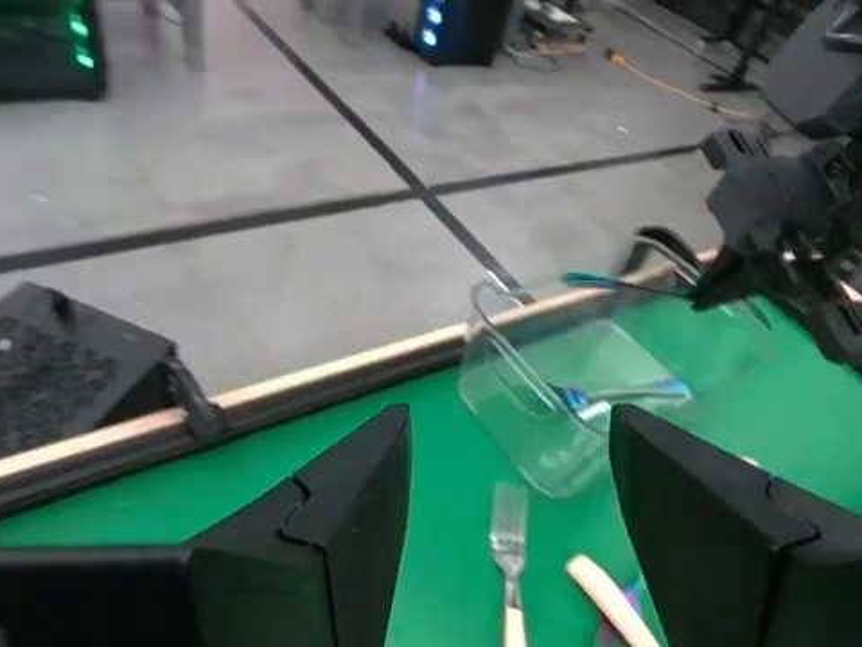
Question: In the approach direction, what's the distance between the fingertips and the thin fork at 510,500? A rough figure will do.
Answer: ~29 cm

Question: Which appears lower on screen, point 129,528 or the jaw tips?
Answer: point 129,528

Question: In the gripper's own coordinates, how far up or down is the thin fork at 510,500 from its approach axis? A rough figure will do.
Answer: down by 23 cm

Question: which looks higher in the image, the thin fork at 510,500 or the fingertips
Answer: the fingertips

